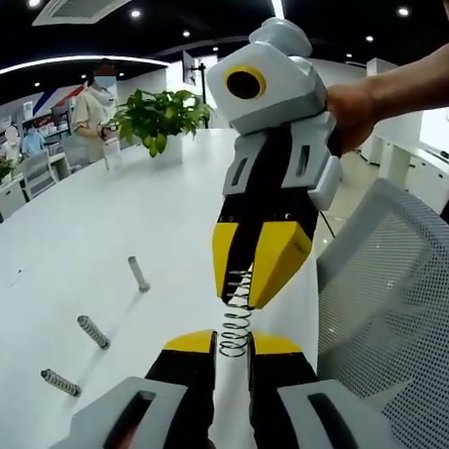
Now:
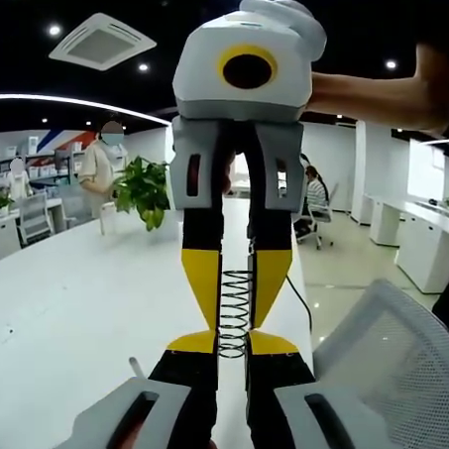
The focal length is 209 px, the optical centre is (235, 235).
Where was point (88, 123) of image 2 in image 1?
[83, 76]
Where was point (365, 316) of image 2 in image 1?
[368, 217]
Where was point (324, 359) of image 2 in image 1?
[328, 264]
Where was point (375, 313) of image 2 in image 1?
[378, 213]
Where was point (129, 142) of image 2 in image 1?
[128, 85]
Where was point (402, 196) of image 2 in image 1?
[414, 142]
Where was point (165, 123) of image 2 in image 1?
[164, 64]
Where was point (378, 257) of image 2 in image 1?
hidden
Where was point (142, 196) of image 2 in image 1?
[143, 123]
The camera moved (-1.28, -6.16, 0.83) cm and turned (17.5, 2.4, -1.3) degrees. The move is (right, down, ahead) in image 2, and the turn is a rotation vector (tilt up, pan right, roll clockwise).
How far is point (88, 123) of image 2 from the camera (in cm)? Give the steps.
Match in image 1: (83, 76)
Lens distortion: too large to triangulate
Depth ≈ 454.2 cm
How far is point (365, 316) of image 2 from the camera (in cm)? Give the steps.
Match in image 1: (368, 217)
Lens distortion: too large to triangulate
Depth ≈ 24.2 cm
